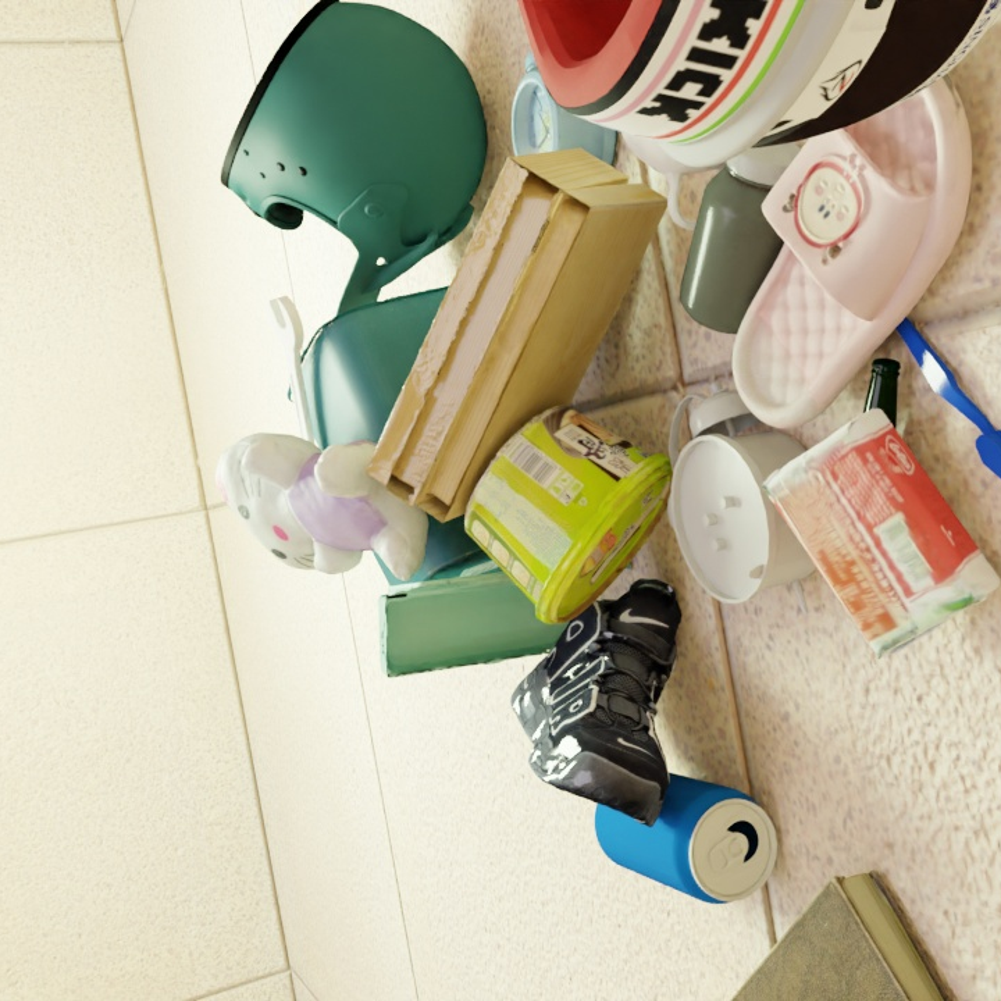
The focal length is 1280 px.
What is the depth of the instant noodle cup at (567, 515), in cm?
90.8
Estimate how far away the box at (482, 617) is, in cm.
100.5
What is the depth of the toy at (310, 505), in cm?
99.4
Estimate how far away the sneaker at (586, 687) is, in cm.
91.8
